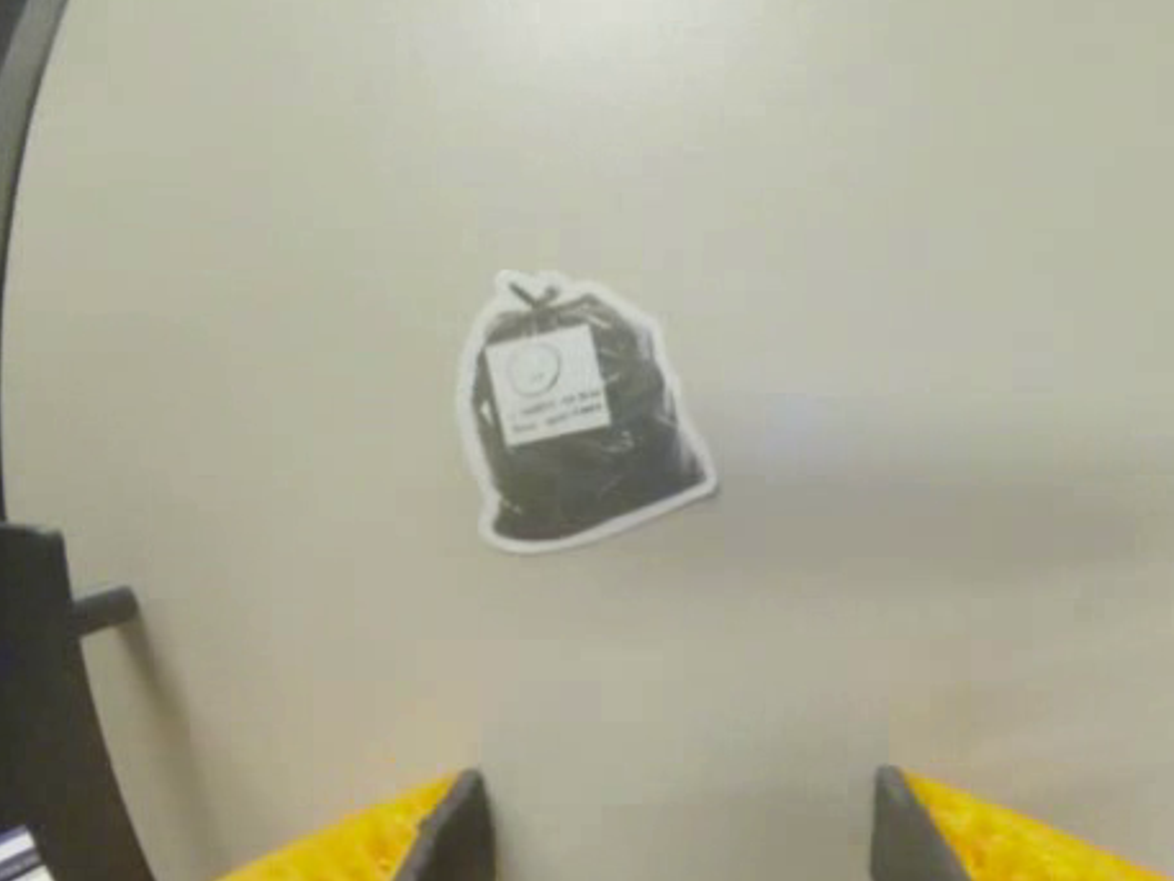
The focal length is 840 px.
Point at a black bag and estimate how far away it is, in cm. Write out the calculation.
Location: (587, 455)
Edge pixels: (472, 418), (675, 387)
Apparent size = √((675 − 472)² + (418 − 387)²) = 205 px
Actual size ≈ 3.1 cm
Distance from the camera = focal length × actual size / apparent size = 840 × 3.1 / 205 = 12.7 cm
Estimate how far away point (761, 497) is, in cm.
12.4
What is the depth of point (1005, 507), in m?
0.12
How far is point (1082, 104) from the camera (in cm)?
12.6
